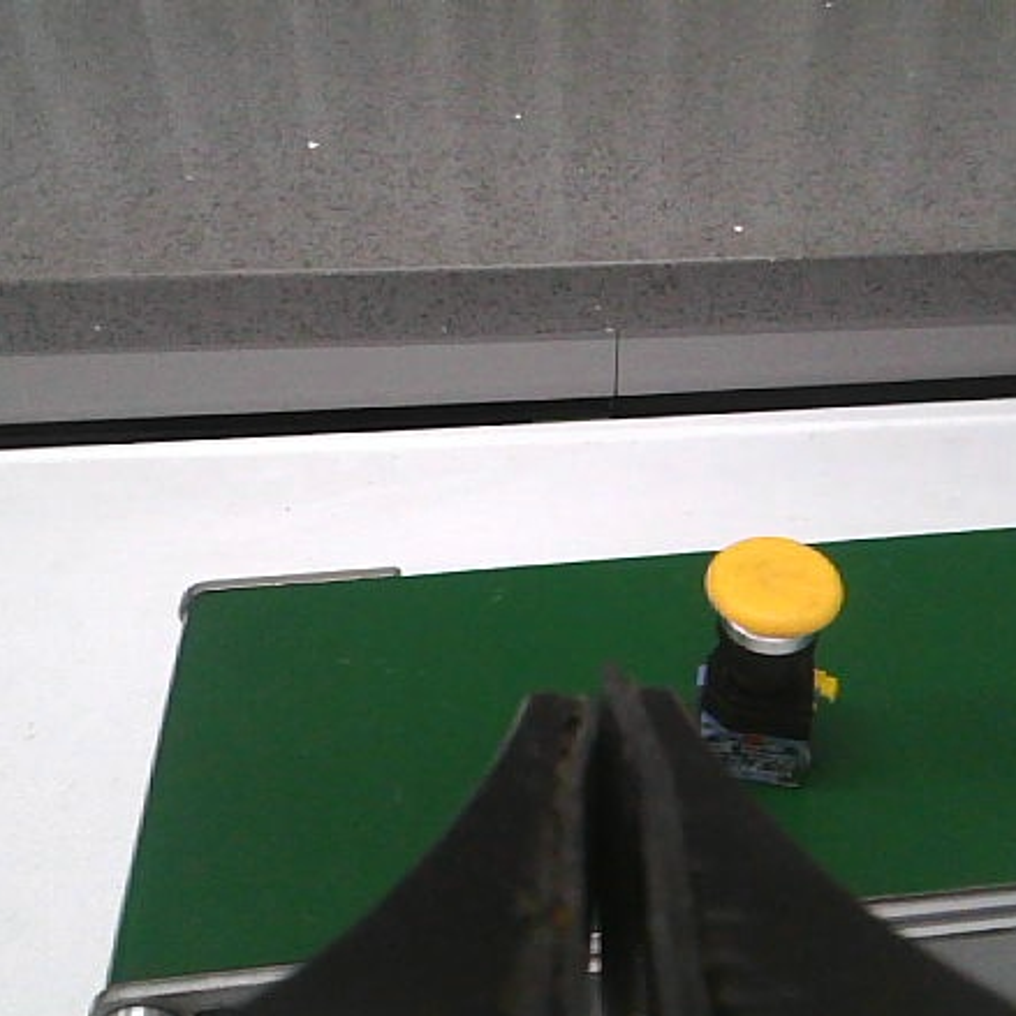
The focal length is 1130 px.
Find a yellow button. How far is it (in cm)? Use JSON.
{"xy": [771, 584], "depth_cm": 31.4}
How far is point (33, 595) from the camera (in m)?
0.509
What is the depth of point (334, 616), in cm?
40.7
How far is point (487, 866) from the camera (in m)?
0.081
